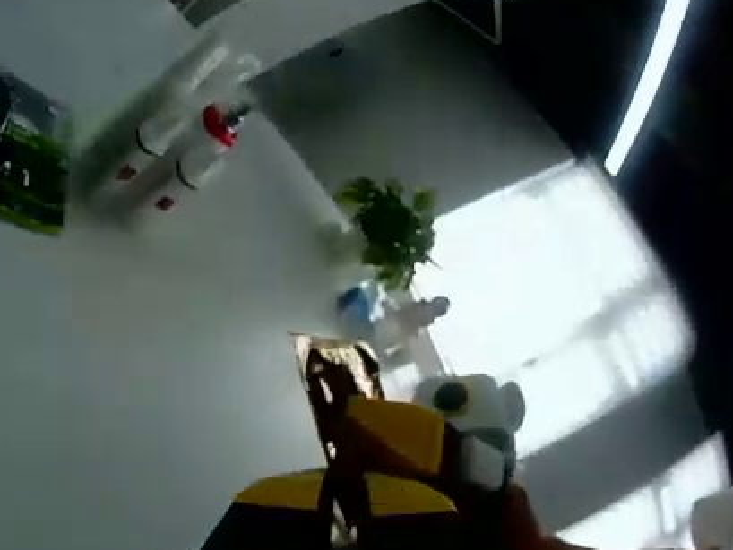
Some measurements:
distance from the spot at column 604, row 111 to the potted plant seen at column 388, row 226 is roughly 2.51 m
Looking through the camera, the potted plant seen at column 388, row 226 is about 1.15 m away.
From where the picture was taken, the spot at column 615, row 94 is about 2.19 m away.
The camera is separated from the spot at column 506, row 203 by 2.57 m.
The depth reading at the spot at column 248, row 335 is 0.45 m.
